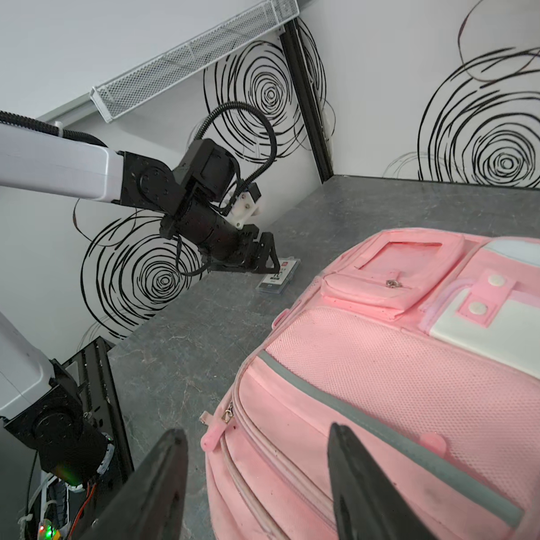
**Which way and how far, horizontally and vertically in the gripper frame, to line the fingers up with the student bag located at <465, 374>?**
right 15.0 centimeters and down 7.0 centimeters

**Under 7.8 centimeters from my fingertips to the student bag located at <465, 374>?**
no

